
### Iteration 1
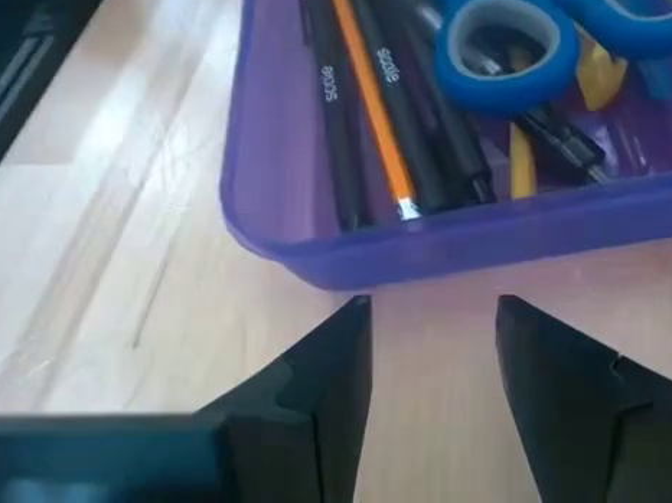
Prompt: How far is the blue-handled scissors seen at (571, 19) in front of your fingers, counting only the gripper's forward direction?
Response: Roughly 4.5 cm


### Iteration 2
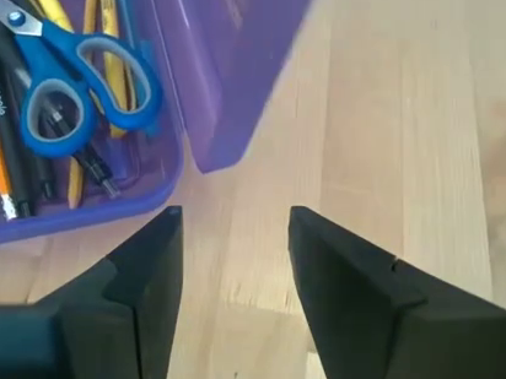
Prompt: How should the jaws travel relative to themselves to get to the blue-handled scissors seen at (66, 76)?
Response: Left by 7.4 cm; up by 2.5 cm; forward by 10.5 cm


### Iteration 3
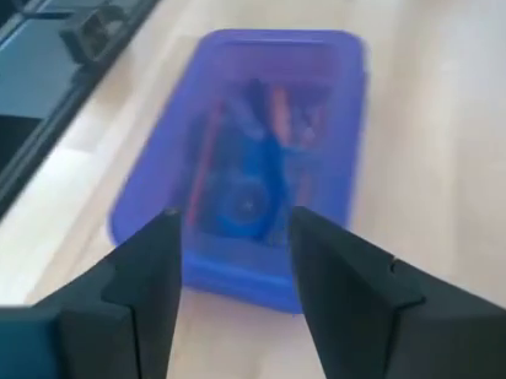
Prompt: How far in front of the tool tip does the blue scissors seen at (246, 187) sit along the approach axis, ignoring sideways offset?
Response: Roughly 16.8 cm

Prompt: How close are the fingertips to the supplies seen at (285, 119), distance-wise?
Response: Roughly 22.7 cm

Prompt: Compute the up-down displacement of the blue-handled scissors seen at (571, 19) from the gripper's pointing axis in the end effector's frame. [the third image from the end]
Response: Up by 6.8 cm

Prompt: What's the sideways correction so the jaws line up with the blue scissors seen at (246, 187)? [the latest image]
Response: Right by 2.7 cm

